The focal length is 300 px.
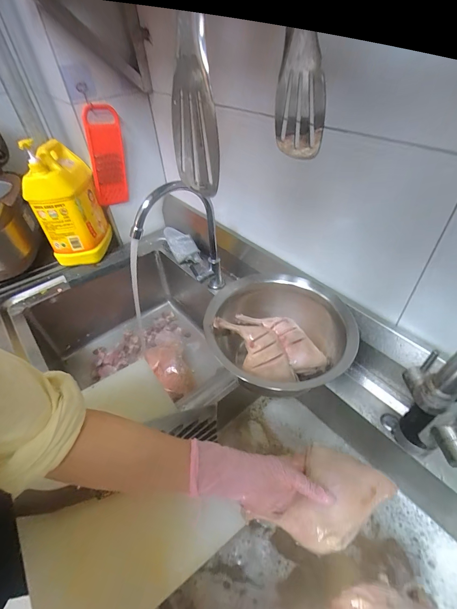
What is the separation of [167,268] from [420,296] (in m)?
0.742

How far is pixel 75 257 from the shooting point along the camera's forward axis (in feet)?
2.822

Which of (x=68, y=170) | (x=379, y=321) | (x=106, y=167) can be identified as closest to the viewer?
(x=379, y=321)

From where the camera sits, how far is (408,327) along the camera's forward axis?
0.537m

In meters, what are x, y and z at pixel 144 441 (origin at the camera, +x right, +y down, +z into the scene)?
(-0.101, 0.165, 0.359)

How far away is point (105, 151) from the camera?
83.8 cm

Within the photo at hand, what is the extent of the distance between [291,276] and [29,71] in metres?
0.984

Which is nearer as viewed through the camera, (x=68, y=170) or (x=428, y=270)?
(x=428, y=270)

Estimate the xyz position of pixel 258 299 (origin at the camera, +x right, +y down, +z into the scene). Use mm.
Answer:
(66, -11, 654)

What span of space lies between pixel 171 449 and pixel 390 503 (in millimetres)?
462

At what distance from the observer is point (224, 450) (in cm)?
38.0

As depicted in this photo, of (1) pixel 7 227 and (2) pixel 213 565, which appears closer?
(2) pixel 213 565

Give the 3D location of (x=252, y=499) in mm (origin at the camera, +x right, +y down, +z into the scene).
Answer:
(30, 239, 365)

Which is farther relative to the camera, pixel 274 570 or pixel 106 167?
pixel 106 167

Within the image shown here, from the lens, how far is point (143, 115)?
880 millimetres

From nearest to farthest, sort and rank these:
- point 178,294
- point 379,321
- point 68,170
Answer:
1. point 379,321
2. point 68,170
3. point 178,294

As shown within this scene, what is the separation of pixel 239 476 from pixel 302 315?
35.5 cm

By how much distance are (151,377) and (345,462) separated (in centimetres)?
36.7

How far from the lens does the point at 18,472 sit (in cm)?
29.2

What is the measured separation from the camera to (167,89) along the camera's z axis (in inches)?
30.47

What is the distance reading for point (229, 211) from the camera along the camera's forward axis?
0.991m

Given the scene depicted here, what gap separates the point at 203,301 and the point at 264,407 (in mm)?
419

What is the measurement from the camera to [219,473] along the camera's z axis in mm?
360
